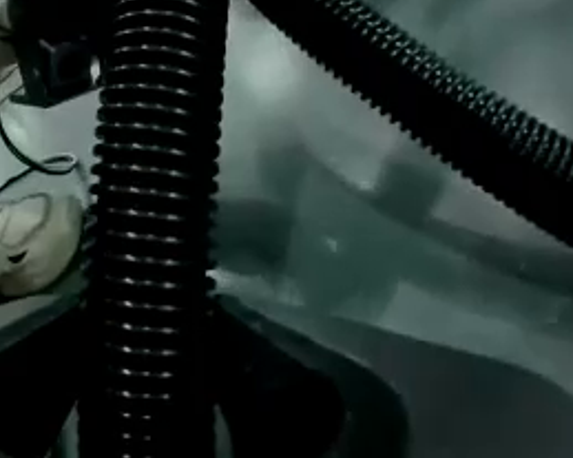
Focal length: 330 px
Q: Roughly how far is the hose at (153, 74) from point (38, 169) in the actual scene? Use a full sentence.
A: The vector from the hose at (153, 74) to point (38, 169) has a length of 38.2 centimetres.
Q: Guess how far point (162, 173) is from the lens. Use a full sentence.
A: The image puts point (162, 173) at a depth of 9.2 centimetres.
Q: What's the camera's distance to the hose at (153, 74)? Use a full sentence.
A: Seen from the camera, the hose at (153, 74) lies at a depth of 8.5 centimetres.
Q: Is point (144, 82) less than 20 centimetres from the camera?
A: yes
